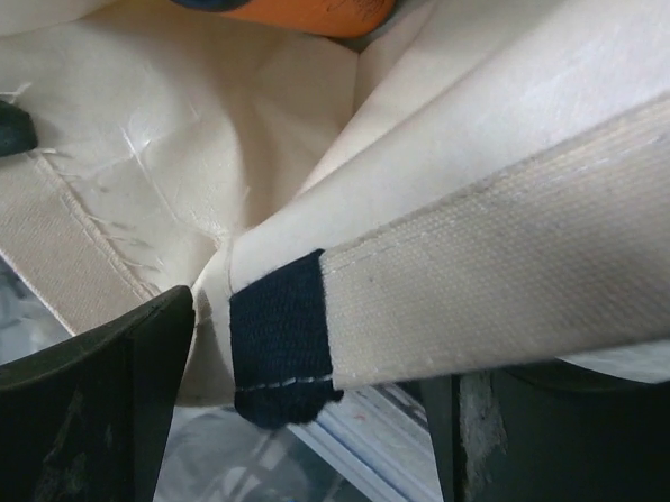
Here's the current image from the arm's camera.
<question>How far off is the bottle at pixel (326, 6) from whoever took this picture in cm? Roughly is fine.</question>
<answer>17 centimeters</answer>
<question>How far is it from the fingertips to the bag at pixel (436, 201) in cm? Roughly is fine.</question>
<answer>8 centimeters</answer>
